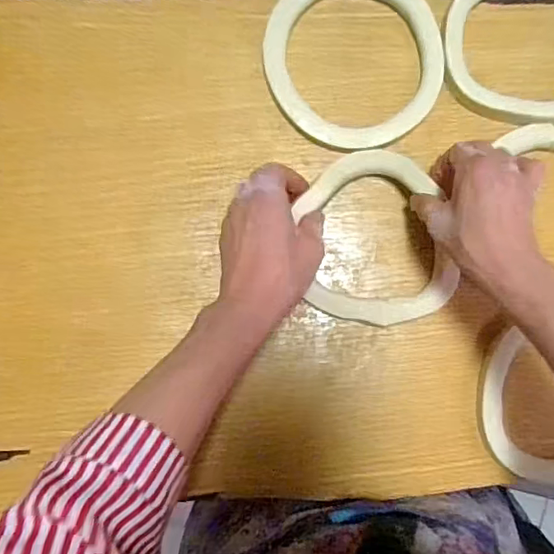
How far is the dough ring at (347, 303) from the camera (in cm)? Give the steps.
Edge pixels: (379, 149), (379, 327)
Physical size ≈ 15.0 cm
Apparent size = 327 − 149 = 178 px
Focal length ≈ 570 px
Distance = focal length × physical size ÷ apparent size = 570 × 15.0 ÷ 178 = 48.0 cm
